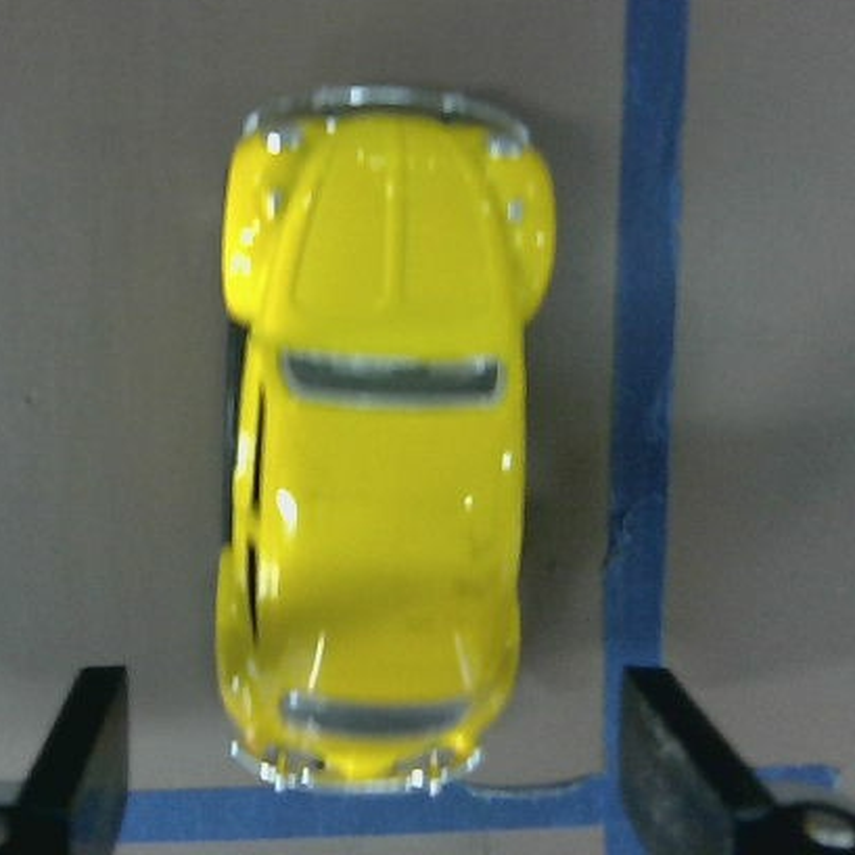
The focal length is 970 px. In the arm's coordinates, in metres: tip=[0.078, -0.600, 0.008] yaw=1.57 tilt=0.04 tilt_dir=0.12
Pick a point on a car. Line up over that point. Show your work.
Car: pixel (387, 208)
Spot straight below the gripper: (369, 703)
Offset right in the image: about 0.002 m
Offset up in the image: about 0.081 m
Image right, in the arm's axes = (cos(yaw), sin(yaw)) = (cos(1.57), sin(1.57)) = (0.001, 1.000)
Image up, in the arm's axes = (-sin(yaw), cos(yaw)) = (-1.000, 0.001)
Move = offset right * image right + offset up * image up = 0.002 * (0.001, 1.000) + 0.081 * (-1.000, 0.001) = (-0.081, 0.002) m
Goal = tip + move = (0.078, -0.600) + (-0.081, 0.002) = (-0.003, -0.598) m
Length of the move = sqrt((-0.081)^2 + 0.002^2) = 0.081 m
Lined up before the move (within 0.02 m)? 0.081 >= 0.02, so no
